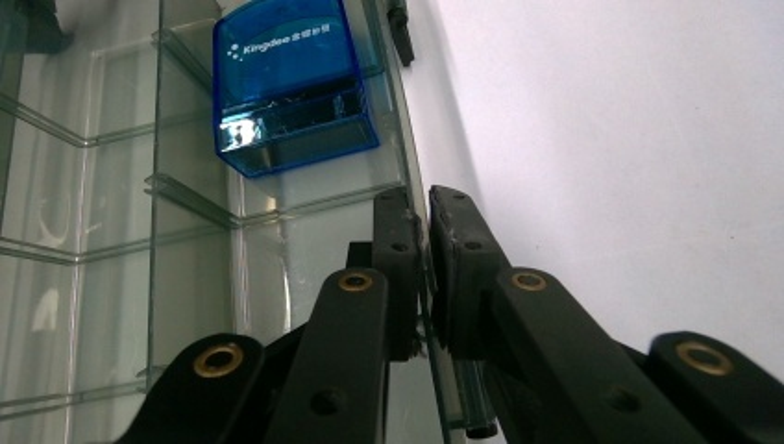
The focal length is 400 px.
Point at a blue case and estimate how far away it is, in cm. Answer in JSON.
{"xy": [293, 121], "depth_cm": 12.5}
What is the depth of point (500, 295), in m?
0.069
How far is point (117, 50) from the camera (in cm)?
17.8
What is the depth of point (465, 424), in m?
0.073
